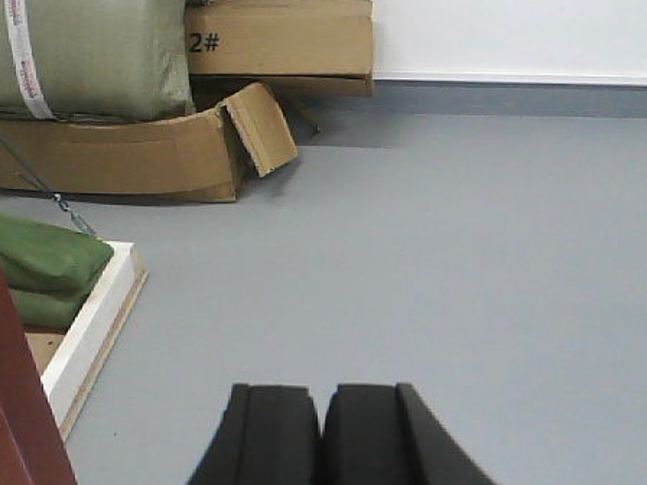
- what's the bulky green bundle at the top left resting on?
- It's on top of a cardboard box.
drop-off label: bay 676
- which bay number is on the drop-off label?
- The drop-off label says bay 676.
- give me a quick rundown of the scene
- It's an indoor area with a mostly empty grey floor and a white wall at the back. Cardboard boxes and a bulky green bundle are at the upper left, with folded green fabric in a white-edged frame below them. Two dark gripper fingers show at the bottom, and there's a reddish-brown post in the lower left corner.
- What's the distance between the surface at <639, 194> and the point at <62, 18>? Roughly is fine.
- 5 feet
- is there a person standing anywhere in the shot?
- No, there's nobody in view.
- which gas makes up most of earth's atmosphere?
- Nitrogen
